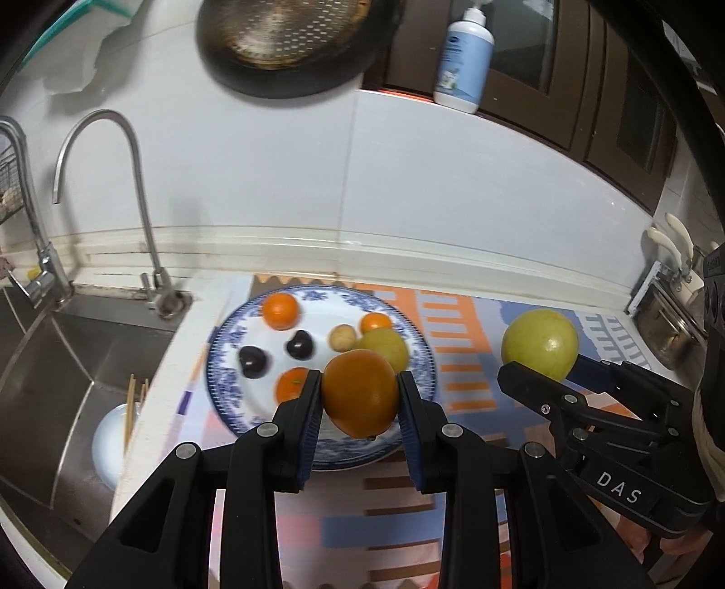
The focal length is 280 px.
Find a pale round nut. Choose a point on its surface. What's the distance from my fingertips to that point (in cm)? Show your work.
Where the fingertips would meet: at (358, 380), depth ≈ 13.1 cm
Pale round nut: at (340, 337), depth ≈ 26.2 cm
Ahead = object depth − fingertip depth = 26.2 − 13.1 = 13.1 cm
Right of the fingertips ≈ -1.7 cm
Down from the fingertips ≈ -0.7 cm
Total distance = √(ahead² + right² + down²) = √(13.1² + (-1.7)² + (-0.7)²) = 13.2 cm
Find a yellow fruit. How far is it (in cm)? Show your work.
Position in the image: (392, 347)
Edge pixels: (365, 332), (409, 360)
Span in pixels = √((409 − 365)² + (360 − 332)²) = 52 px
Actual span ≈ 4.6 cm
Depth = focal length × actual span ÷ span in pixels = 280 × 4.6 ÷ 52 = 24.8 cm
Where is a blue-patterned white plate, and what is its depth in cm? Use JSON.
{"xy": [226, 358], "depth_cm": 23.7}
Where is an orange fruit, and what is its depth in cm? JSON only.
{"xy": [360, 391], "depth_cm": 9.7}
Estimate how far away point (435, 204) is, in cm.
33.2
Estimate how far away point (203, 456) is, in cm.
6.5
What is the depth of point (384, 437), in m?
0.200
